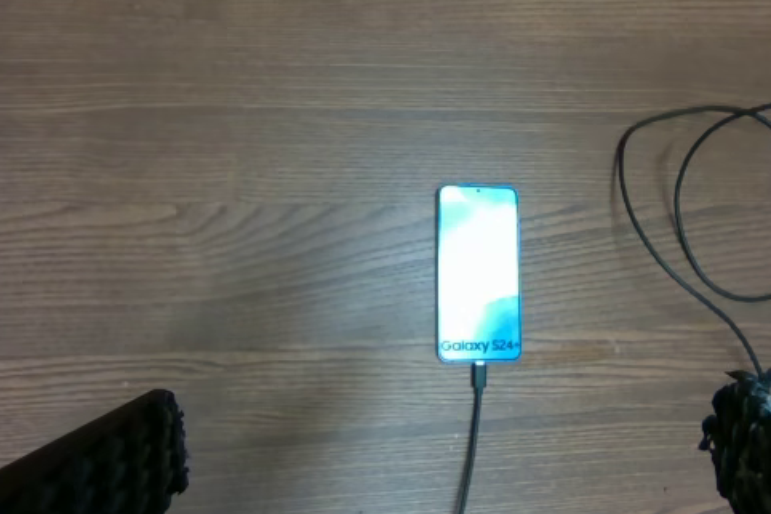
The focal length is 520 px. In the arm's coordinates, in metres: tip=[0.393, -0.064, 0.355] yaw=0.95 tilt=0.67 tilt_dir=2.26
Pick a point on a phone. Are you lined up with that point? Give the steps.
Phone: at (480, 223)
Where the gripper would land if lowered vertically: (346, 349)
Gap right in the image ≈ 0.116 m
Gap up in the image ≈ 0.113 m
Image right, in the arm's axes = (cos(yaw), sin(yaw)) = (cos(0.95), sin(0.95)) = (0.582, 0.813)
Image up, in the arm's axes = (-sin(yaw), cos(yaw)) = (-0.813, 0.582)
Move = gap right × image right + gap up × image up = 0.116 × (0.582, 0.813) + 0.113 × (-0.813, 0.582) = (-0.024, 0.160) m
New position = tip + move = (0.393, -0.064) + (-0.024, 0.160) = (0.369, 0.096) m
Length of the move = √((-0.024)² + 0.160²) = 0.162 m
Lined up (within 0.02 m)? 0.162 ≥ 0.02, so no
